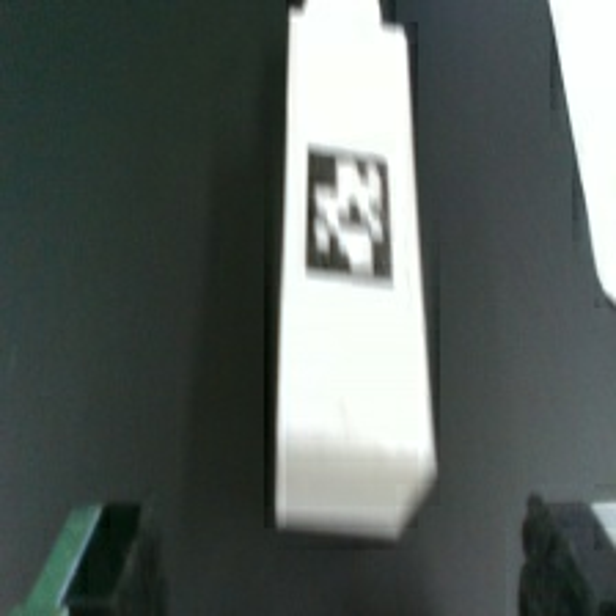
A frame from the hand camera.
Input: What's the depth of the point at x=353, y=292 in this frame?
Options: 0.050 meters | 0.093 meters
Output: 0.093 meters
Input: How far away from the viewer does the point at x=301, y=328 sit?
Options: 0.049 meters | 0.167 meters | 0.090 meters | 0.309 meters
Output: 0.090 meters
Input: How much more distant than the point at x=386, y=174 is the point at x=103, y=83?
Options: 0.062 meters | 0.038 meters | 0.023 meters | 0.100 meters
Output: 0.038 meters
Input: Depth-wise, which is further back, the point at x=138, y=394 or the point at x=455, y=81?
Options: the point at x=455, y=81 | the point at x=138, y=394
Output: the point at x=455, y=81
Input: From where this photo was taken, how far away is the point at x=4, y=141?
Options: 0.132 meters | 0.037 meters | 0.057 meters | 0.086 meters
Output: 0.132 meters
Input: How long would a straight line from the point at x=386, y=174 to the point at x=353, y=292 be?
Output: 0.021 meters.
